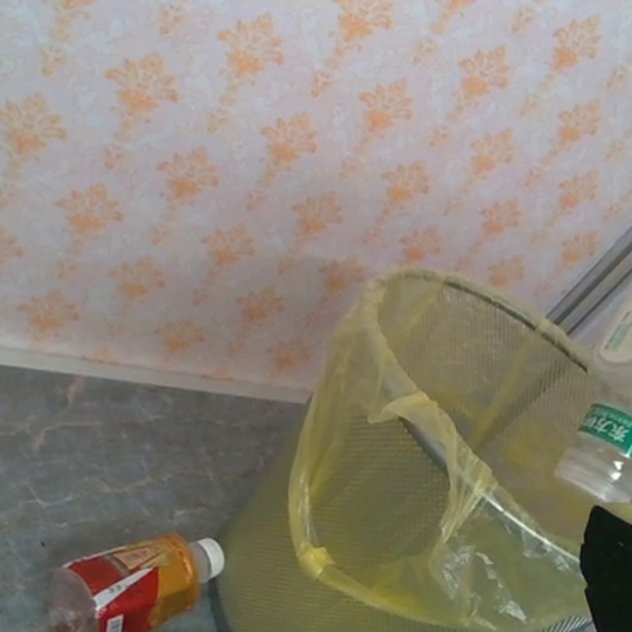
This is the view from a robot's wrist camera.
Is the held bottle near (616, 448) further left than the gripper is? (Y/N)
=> N.
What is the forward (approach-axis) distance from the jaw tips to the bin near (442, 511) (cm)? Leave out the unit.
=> 18
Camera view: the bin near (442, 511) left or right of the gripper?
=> right
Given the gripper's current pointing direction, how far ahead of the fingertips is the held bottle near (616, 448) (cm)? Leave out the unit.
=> 22
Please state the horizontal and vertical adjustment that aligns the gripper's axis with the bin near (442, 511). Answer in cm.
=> right: 9, down: 17
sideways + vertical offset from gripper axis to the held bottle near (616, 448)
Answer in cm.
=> right: 20, down: 16
